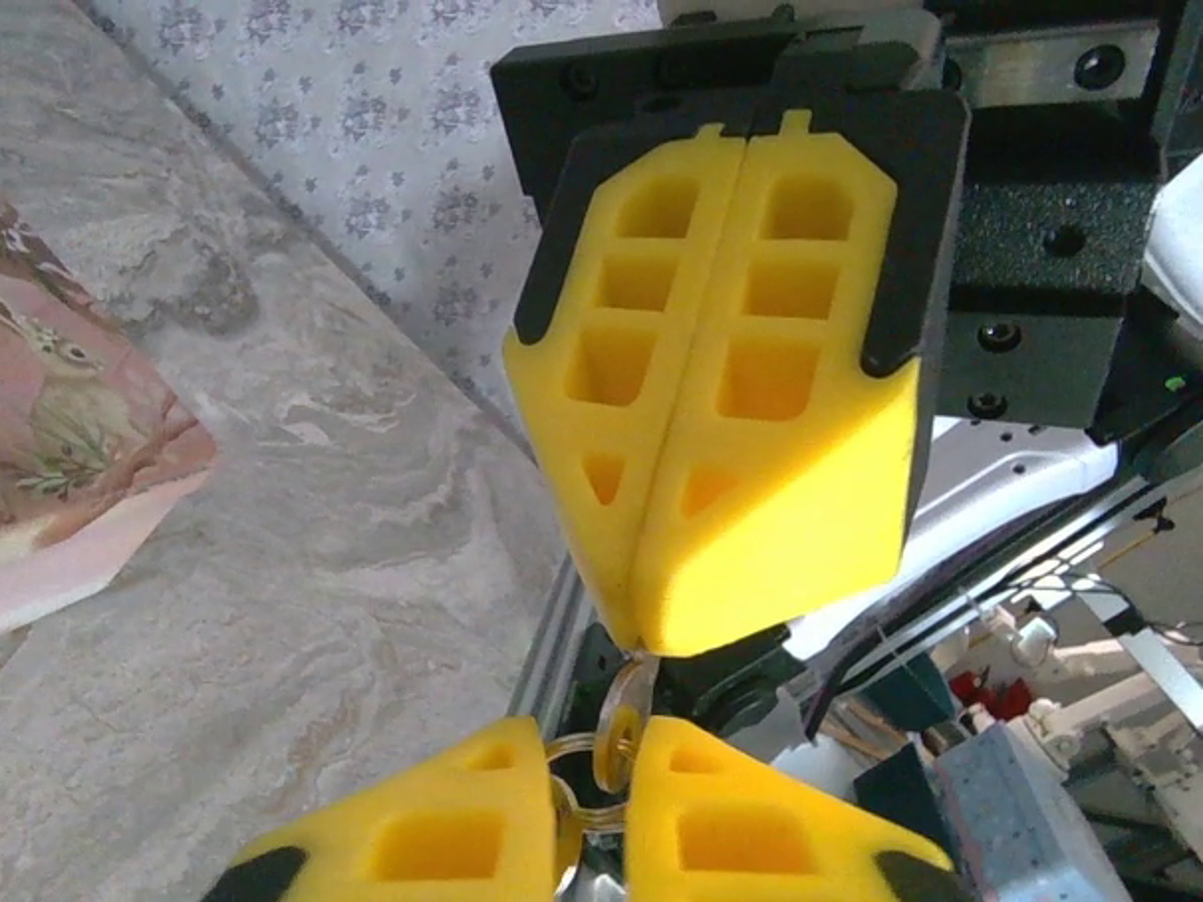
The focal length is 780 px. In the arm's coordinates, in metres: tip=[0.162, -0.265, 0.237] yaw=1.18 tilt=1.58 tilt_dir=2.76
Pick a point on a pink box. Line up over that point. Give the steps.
Pink box: at (66, 448)
Going straight down, the gripper lands at: (579, 765)
Error right in the picture ≈ -0.098 m
Error up in the picture ≈ 0.152 m
Picture right, in the arm's axes = (cos(yaw), sin(yaw)) = (cos(1.18), sin(1.18)) = (0.381, 0.925)
Picture up, in the arm's axes = (-sin(yaw), cos(yaw)) = (-0.925, 0.381)
Move = error right · picture right + error up · picture up = -0.098 · (0.381, 0.925) + 0.152 · (-0.925, 0.381) = (-0.178, -0.033) m
Target = tip + move = (0.162, -0.265) + (-0.178, -0.033) = (-0.016, -0.298) m
Distance to move = √((-0.178)² + (-0.033)²) = 0.181 m
Lined up before the move (within 0.02 m)? 0.181 ≥ 0.02, so no
